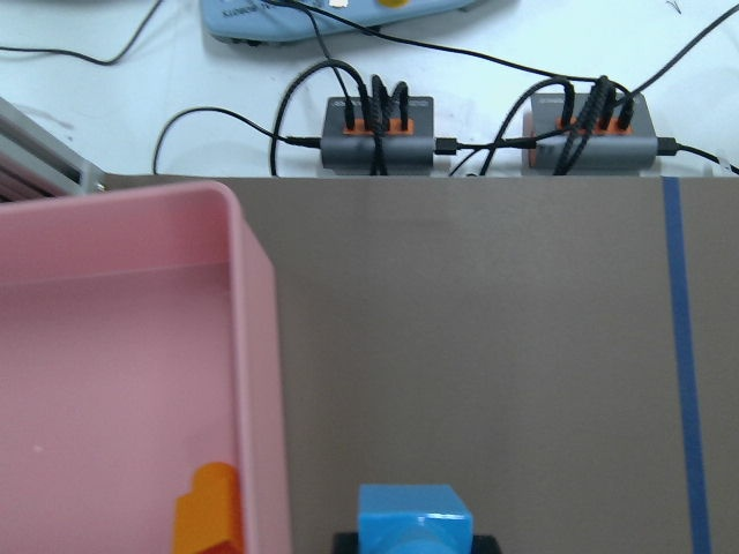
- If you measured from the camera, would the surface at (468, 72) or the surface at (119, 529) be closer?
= surface at (119, 529)
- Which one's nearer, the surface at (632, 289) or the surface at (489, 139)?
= surface at (632, 289)
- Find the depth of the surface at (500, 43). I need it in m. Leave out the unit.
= 0.491
